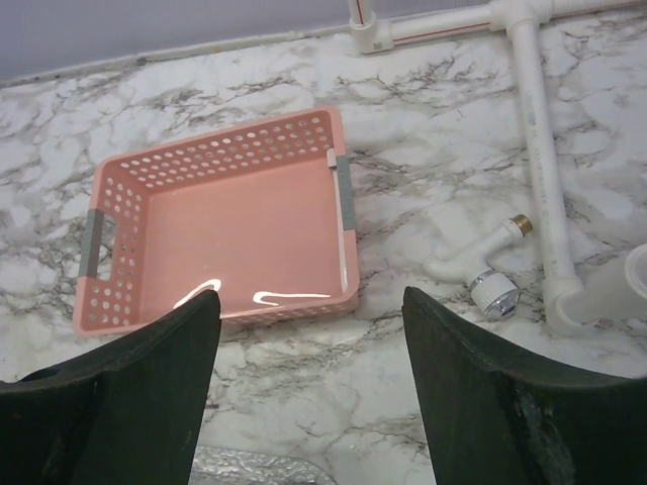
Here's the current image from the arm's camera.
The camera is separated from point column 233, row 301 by 45.3 centimeters.
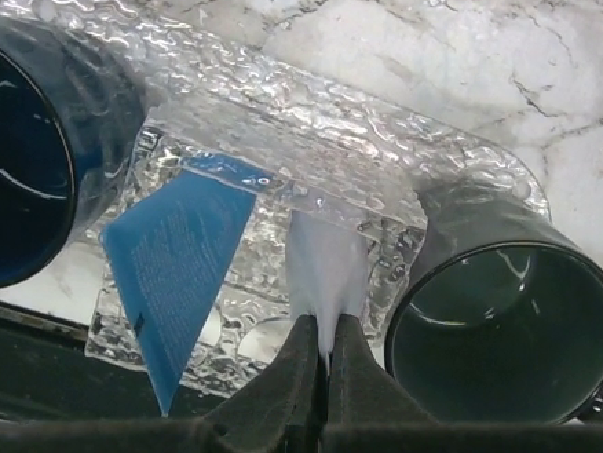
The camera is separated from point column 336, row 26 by 24.3 centimeters.
